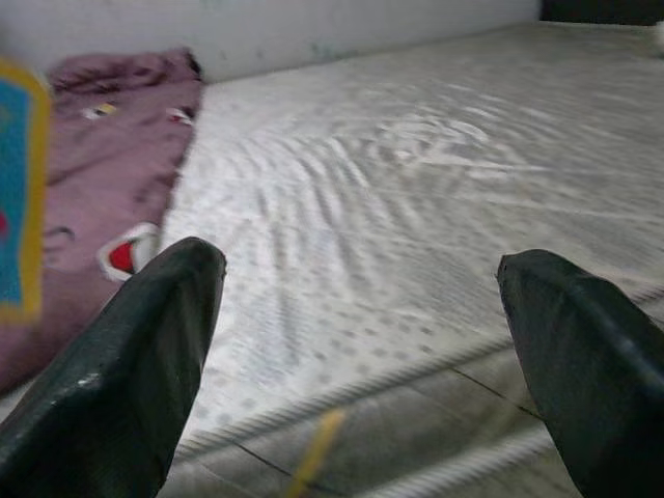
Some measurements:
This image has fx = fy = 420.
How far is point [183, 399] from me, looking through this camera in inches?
About 3.1 inches.
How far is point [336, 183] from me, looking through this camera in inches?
About 22.8 inches.
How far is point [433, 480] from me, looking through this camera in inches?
About 11.5 inches.
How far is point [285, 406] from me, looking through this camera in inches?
About 11.1 inches.
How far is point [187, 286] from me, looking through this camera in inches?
About 3.0 inches.
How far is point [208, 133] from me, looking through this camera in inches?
About 35.2 inches.
